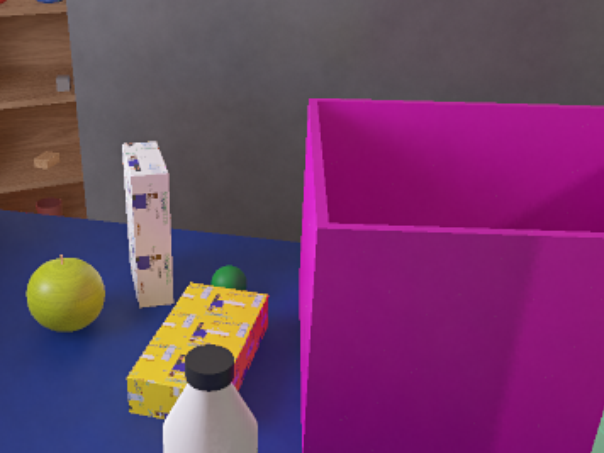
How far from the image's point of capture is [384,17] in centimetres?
119.9

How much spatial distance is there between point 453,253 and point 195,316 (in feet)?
0.989

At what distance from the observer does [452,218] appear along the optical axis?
2.826 ft

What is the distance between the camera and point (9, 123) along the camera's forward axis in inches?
94.21

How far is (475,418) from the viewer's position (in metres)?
0.615

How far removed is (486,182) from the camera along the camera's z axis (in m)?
0.843

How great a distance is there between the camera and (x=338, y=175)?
837mm

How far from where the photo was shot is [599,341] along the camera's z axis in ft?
1.914

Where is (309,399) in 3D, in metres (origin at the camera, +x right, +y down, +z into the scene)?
(0.005, 0.137, 0.606)

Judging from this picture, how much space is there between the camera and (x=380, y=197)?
2.785 ft

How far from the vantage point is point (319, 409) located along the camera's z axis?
0.611m

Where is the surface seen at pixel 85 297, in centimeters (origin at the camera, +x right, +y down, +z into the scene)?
(-21.7, 7.1, 75.6)

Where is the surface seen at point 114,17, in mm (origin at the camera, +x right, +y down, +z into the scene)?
(-309, -342, 1257)
